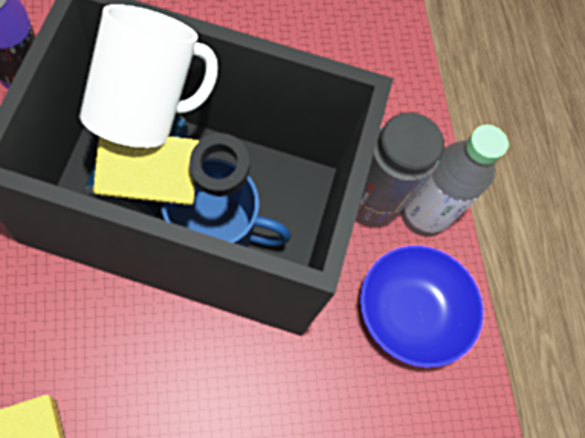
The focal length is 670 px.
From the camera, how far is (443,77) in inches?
60.62

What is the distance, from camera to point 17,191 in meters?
0.503

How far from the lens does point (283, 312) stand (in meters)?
0.600

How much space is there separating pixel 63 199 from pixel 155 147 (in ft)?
0.340

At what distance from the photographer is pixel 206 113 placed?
2.293 ft

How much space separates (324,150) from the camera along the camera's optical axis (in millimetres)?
703

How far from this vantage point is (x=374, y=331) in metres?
0.655

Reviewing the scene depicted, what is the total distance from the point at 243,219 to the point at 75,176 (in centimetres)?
18.3

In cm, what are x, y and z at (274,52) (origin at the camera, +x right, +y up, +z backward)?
(-1.6, 14.3, -57.7)

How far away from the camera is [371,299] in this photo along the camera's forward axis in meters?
0.676

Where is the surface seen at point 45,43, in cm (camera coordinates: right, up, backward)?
(-20.9, 14.8, -55.0)

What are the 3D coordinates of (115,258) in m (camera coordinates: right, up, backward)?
(-0.162, -0.036, -0.601)

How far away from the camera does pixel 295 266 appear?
1.678 ft

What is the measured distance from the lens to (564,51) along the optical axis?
1.610 m
